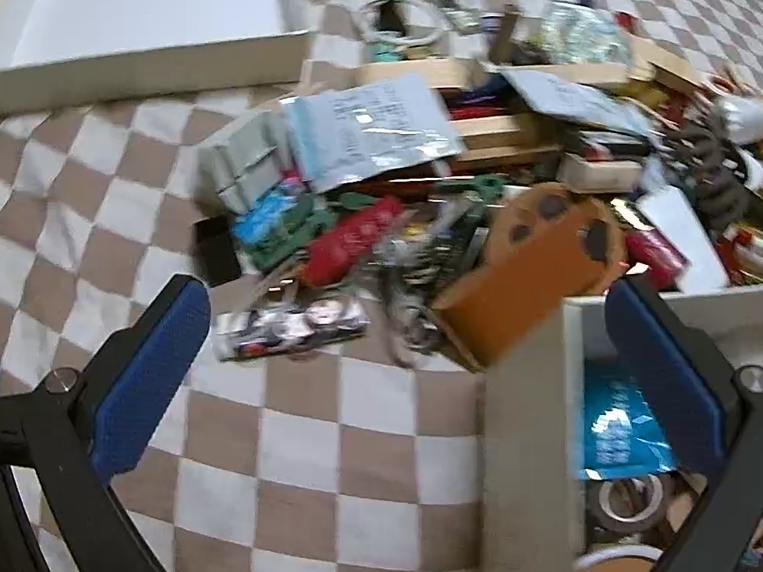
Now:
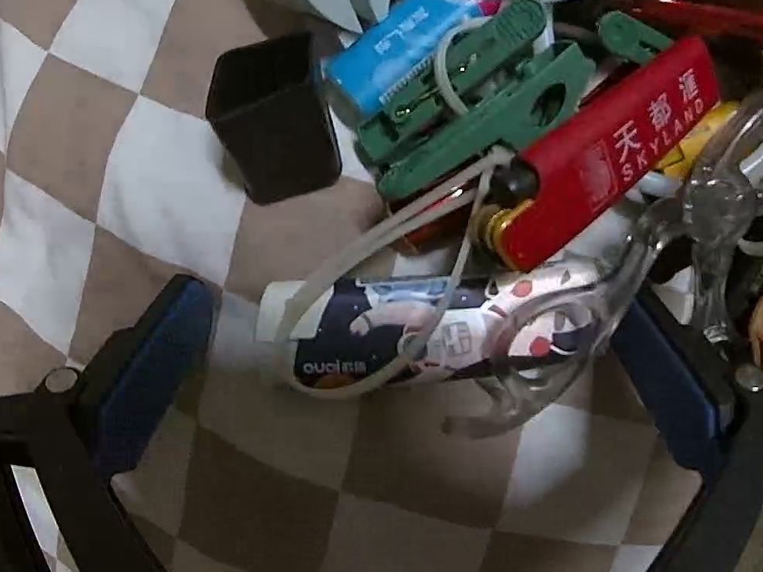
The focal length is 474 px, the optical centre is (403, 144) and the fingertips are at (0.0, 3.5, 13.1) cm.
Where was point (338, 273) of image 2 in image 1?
[245, 307]
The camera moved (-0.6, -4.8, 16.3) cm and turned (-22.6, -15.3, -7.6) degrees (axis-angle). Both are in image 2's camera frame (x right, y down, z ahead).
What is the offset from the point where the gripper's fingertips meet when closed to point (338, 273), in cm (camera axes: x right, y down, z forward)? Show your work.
In image 1: (245, 307)
Lens distortion: too large to triangulate
Estimated depth ≈ 10.0 cm
Right of the camera = (x − centre x) × depth ÷ focal length = (338 − 403) × 10.0 ÷ 474 = -1.4 cm
Down from the camera = (y − centre y) × depth ÷ focal length = (273 − 144) × 10.0 ÷ 474 = 2.7 cm
Offset = (right, down, depth) − fingertips = (-1.4, 2.7, 10.0) − (0.0, 3.5, 13.1) = (-1.4, -0.8, -3.1) cm
Between the fingers? maybe
